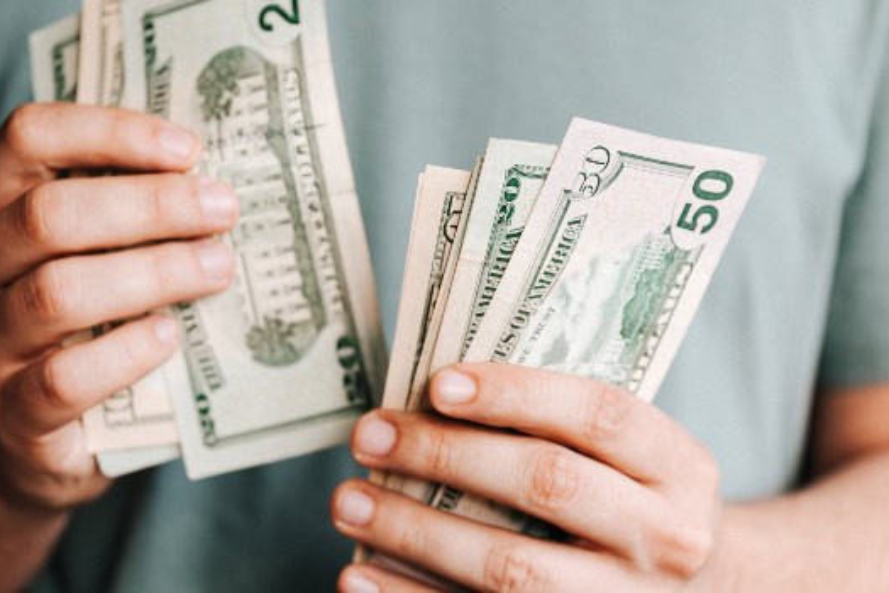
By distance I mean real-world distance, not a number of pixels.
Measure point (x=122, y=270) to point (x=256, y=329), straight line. Approx. 6.8 cm.
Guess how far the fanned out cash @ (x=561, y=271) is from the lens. Approx. 37.7 cm.
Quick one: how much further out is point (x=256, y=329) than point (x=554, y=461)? Approx. 8.6 cm.
